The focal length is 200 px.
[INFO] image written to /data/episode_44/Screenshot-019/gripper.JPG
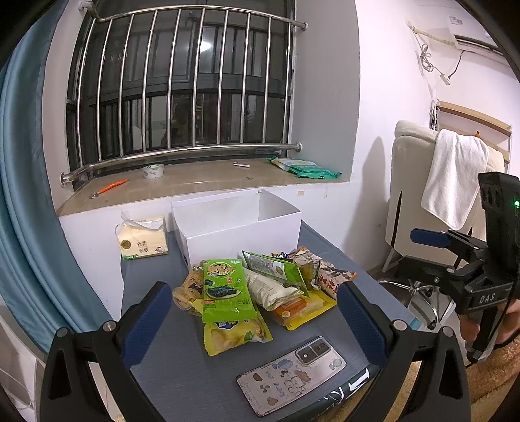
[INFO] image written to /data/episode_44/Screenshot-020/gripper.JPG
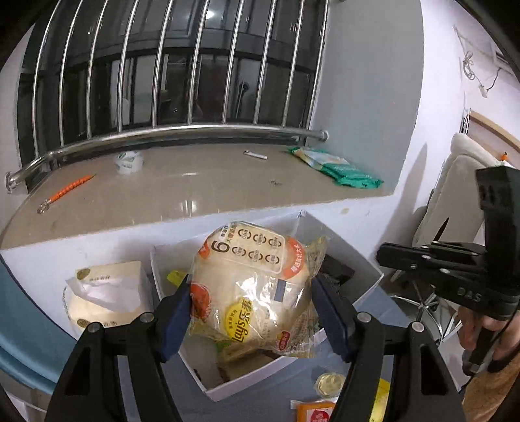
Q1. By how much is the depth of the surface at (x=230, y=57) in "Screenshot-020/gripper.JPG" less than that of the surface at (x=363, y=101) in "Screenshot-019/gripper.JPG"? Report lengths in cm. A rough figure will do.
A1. 15 cm.

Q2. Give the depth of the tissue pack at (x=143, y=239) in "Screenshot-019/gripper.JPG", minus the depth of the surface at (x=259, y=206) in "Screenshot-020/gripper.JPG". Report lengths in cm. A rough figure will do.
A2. 6 cm.

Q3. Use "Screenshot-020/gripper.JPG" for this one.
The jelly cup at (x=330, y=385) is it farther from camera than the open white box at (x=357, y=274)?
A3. No.

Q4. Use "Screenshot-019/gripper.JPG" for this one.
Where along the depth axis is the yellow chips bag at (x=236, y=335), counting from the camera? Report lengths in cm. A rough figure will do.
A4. 26 cm.

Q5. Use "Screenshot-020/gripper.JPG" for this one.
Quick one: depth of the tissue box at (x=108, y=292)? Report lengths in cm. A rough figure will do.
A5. 20 cm.

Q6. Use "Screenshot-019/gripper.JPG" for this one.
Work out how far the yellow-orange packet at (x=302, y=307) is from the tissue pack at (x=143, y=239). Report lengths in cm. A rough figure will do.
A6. 40 cm.

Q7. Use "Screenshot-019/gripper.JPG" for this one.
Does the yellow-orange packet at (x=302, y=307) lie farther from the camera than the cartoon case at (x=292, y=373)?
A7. Yes.

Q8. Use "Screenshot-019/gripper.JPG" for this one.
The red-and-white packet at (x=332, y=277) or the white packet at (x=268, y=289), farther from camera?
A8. The red-and-white packet.

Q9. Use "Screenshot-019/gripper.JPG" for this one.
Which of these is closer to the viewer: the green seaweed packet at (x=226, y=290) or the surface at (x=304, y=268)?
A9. The green seaweed packet at (x=226, y=290).

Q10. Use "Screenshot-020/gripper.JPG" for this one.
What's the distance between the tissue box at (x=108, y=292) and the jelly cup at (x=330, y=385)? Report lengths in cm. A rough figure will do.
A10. 34 cm.

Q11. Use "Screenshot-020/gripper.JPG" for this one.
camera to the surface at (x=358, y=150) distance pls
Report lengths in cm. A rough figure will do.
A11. 69 cm.

